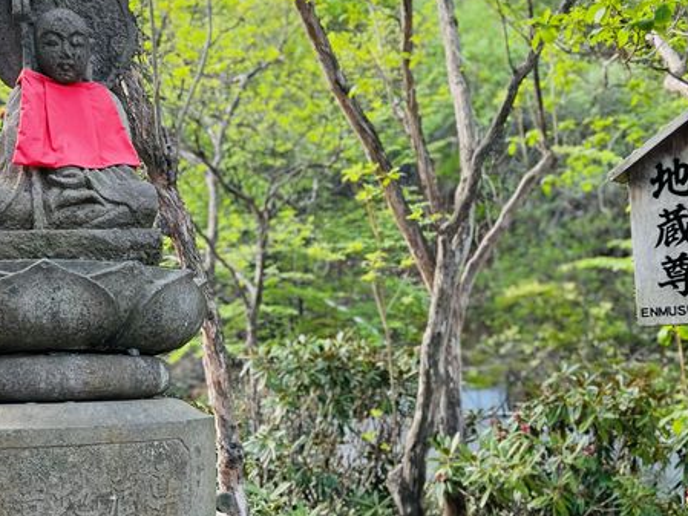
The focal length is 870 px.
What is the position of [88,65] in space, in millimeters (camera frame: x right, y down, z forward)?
(-1016, -765, 3459)

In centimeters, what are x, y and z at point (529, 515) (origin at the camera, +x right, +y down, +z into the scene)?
(118, 164, 553)

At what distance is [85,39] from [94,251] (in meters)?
0.88

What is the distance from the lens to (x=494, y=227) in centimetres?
690

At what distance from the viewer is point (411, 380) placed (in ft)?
22.1

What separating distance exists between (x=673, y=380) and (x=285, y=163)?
5553 millimetres

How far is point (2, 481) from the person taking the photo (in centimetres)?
270

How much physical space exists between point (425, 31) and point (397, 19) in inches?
118

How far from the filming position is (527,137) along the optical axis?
22.7ft

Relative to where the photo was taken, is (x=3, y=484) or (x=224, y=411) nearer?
(x=3, y=484)

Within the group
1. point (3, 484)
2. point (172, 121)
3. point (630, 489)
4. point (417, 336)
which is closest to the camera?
point (3, 484)

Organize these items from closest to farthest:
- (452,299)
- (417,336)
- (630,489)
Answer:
(630,489), (452,299), (417,336)

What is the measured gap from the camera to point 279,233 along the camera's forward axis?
11.3 metres

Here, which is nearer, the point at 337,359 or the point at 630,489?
the point at 630,489

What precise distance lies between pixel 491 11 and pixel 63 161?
13.7 m

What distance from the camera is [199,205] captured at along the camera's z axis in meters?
11.7

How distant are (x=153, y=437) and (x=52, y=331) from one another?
491 millimetres

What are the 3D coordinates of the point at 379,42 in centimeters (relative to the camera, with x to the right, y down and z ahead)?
(28, -171, 702)

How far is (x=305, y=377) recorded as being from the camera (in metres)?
6.56

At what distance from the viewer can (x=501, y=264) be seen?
56.8 ft

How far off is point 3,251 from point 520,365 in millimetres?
13349

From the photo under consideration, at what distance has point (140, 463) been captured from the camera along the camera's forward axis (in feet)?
9.39

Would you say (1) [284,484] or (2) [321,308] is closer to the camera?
(1) [284,484]
